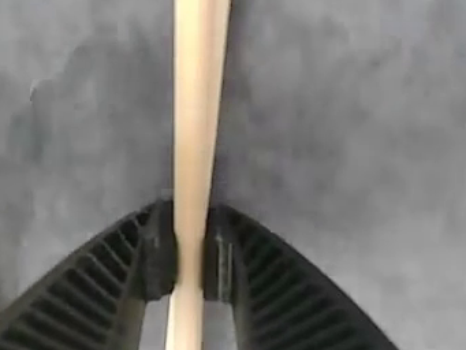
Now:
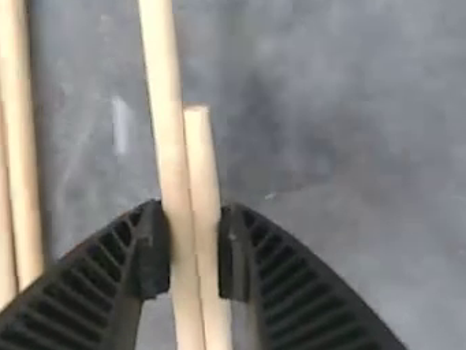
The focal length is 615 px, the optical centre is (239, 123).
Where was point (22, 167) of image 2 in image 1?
out of view
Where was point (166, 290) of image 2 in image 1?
on the gripper
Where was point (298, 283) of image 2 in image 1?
on the gripper
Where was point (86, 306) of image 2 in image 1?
on the gripper
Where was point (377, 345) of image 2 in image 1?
on the gripper
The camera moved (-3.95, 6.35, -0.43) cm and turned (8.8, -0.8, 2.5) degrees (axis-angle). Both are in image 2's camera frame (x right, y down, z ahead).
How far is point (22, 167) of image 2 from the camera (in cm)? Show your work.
In image 1: out of view, so can't triangulate
Depth by eye ≈ 13.1 cm
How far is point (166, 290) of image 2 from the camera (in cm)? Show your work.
In image 1: it moves with the camera, so can't triangulate
Depth by eye ≈ 12.2 cm
